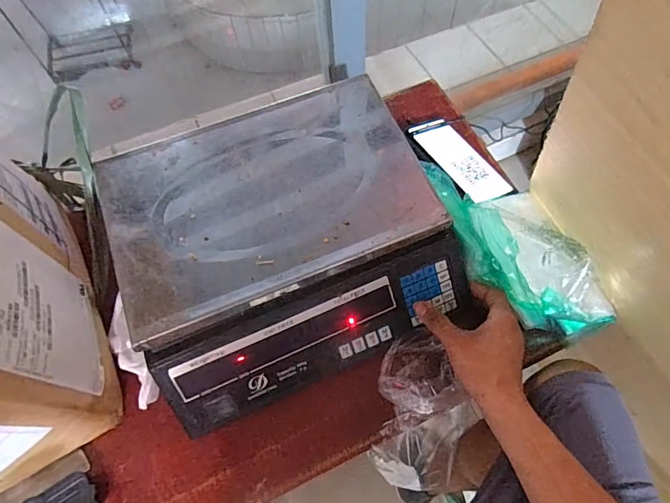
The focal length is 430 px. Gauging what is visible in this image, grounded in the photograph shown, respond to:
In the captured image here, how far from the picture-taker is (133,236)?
0.465 meters

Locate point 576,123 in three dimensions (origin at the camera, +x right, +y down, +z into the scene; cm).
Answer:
(23.9, -12.6, 41.0)

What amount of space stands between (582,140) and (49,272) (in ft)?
1.780

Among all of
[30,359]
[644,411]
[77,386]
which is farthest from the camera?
[644,411]

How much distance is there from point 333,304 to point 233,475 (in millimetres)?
207

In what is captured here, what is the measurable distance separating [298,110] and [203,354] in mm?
299

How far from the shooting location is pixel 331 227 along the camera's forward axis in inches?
17.97

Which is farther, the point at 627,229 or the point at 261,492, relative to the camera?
the point at 261,492

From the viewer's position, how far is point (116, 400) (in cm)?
49.3

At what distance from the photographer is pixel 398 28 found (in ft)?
7.824

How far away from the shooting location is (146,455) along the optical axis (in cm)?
48.0

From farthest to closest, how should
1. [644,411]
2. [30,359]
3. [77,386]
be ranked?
1. [644,411]
2. [77,386]
3. [30,359]

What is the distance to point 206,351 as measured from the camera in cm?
44.0

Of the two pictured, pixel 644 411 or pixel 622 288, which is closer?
pixel 622 288

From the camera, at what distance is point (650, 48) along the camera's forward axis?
0.956 feet

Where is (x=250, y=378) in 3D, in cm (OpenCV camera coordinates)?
(-8.7, 13.3, 45.9)

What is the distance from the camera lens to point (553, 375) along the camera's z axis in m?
0.441

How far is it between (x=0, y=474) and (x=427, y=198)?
48.7 centimetres

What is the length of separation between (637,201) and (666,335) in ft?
0.525

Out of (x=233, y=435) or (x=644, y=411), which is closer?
(x=233, y=435)

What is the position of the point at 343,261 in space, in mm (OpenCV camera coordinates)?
(10, 10, 447)

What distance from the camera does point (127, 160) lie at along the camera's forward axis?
51.0 centimetres

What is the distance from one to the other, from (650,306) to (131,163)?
1.939 feet
